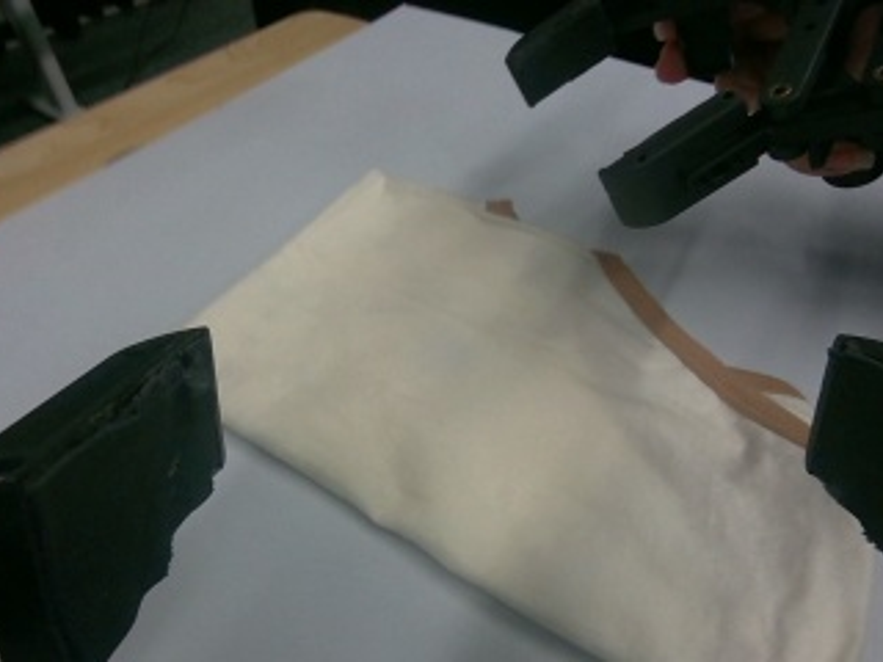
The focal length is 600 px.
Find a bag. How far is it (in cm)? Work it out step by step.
Location: (522, 426)
Edge pixels: (278, 251), (863, 622)
Span in pixels = √((863 - 278)² + (622 - 251)²) = 693 px
Real span ≈ 23.7 cm
Depth = focal length × real span / span in pixels = 600 × 23.7 / 693 = 20.5 cm
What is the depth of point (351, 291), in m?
0.241
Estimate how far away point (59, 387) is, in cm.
21.5
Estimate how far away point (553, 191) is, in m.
0.308
